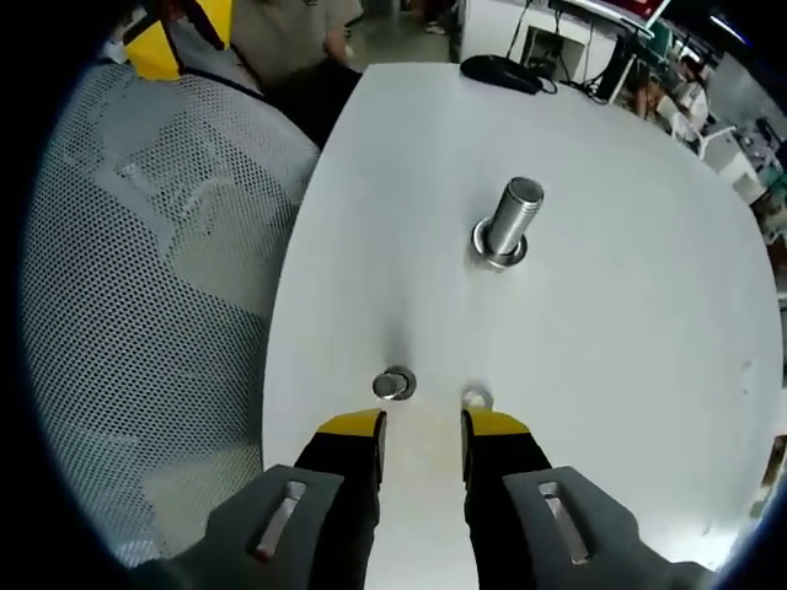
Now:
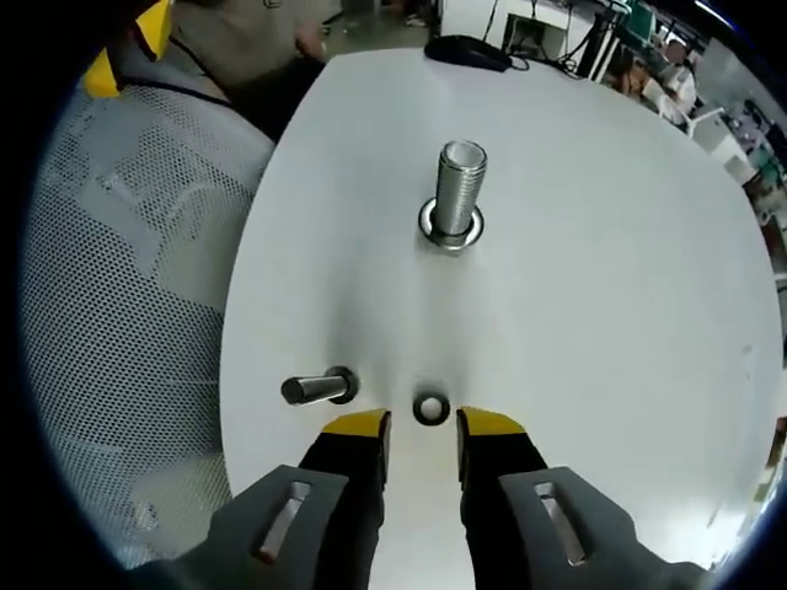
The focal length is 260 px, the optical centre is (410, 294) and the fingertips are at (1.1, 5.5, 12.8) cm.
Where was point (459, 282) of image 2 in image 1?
[503, 297]
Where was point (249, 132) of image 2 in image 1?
[293, 133]
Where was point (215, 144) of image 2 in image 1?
[258, 141]
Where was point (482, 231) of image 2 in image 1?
[525, 252]
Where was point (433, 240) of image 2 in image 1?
[483, 257]
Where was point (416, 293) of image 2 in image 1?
[465, 305]
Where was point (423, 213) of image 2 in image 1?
[475, 233]
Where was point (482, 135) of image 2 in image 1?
[517, 158]
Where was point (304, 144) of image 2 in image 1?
[350, 152]
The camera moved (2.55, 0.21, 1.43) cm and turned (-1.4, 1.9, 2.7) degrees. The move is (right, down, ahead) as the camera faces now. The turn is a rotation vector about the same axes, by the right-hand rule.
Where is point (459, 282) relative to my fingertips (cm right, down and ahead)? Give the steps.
In image 1: (503, 297)
Lens distortion: too large to triangulate
Estimated depth ≈ 14.5 cm
Right of the camera = (x − centre x) × depth ÷ focal length = (459 − 410) × 14.5 ÷ 260 = 2.7 cm
Down from the camera = (y − centre y) × depth ÷ focal length = (282 − 294) × 14.5 ÷ 260 = -0.7 cm
Offset = (right, down, depth) − fingertips = (2.7, -0.7, 14.5) − (1.1, 5.5, 12.8) = (1.6, -6.2, 1.7) cm
Between the fingers? no
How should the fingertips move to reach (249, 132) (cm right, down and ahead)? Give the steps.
In image 1: (293, 133)
Lens distortion: too large to triangulate
Estimated depth ≈ 17.3 cm
Right of the camera ≈ -15.2 cm
Down from the camera ≈ -15.3 cm
Offset = (right, down, depth) − fingertips = (-15.2, -15.3, 17.3) − (1.1, 5.5, 12.8) = (-16.3, -20.8, 4.5) cm
Between the fingers? no
